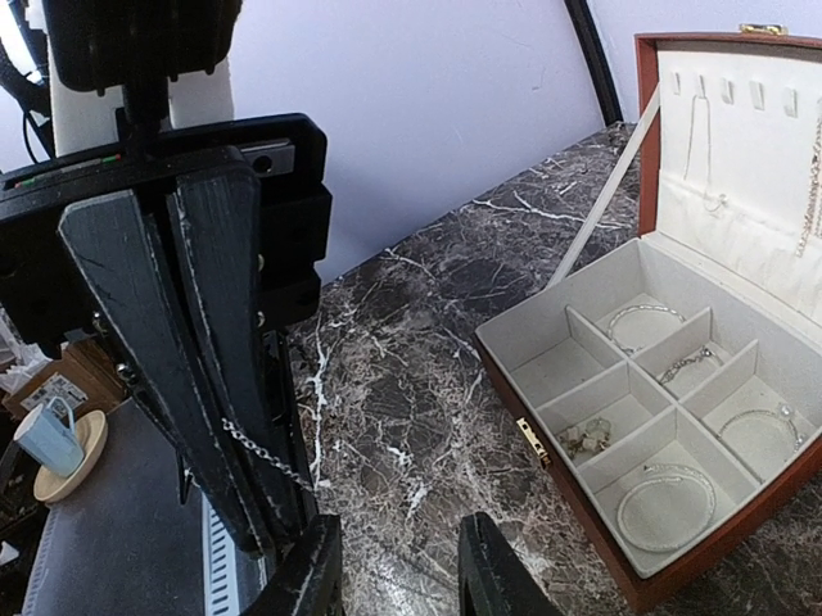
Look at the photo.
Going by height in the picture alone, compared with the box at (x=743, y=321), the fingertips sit lower.
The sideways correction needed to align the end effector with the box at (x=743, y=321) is 0.24 metres to the right.
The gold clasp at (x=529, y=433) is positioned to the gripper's right.
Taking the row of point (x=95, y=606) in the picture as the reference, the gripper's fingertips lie above it.
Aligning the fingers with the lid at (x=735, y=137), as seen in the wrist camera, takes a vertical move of 0.10 metres up.
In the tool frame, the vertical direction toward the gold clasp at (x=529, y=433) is down.
